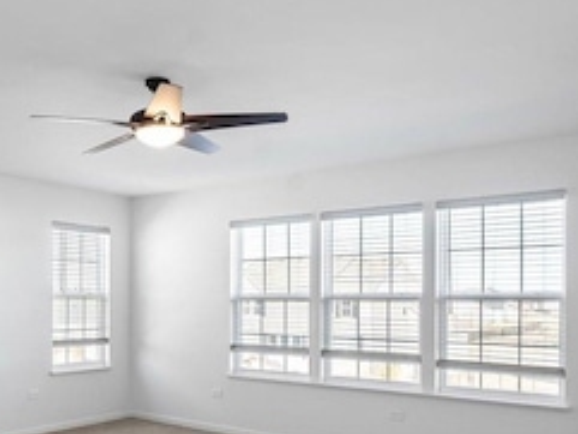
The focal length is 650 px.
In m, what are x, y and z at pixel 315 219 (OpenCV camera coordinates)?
(0.21, 0.06, 6.59)

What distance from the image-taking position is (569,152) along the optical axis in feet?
17.9

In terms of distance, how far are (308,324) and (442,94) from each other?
9.74 feet

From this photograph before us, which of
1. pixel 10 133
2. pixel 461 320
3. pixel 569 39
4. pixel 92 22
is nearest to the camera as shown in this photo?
pixel 92 22

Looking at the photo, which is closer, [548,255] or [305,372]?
[548,255]

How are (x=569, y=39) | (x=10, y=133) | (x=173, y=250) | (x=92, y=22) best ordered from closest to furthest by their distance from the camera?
(x=92, y=22) < (x=569, y=39) < (x=10, y=133) < (x=173, y=250)

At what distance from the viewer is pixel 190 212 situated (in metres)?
7.36

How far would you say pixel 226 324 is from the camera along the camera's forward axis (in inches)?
273

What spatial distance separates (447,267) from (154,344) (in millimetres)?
3497

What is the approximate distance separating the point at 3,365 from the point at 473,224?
4701 millimetres

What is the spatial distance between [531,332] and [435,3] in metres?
3.28

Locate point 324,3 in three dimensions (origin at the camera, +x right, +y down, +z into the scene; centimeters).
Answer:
(12, -90, 302)

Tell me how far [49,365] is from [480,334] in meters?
4.36

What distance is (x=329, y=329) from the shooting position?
21.1 feet

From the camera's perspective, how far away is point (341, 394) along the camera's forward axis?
20.2ft

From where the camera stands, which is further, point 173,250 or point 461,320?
point 173,250

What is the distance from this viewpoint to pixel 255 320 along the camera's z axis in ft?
22.6

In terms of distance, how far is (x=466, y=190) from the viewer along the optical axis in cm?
581

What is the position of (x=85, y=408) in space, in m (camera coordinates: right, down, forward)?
(-2.36, 2.22, 6.97)

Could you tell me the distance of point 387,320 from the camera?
6.11 meters

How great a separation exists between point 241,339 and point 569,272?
3201 millimetres

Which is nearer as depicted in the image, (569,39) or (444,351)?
(569,39)

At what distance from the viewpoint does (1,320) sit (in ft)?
20.4
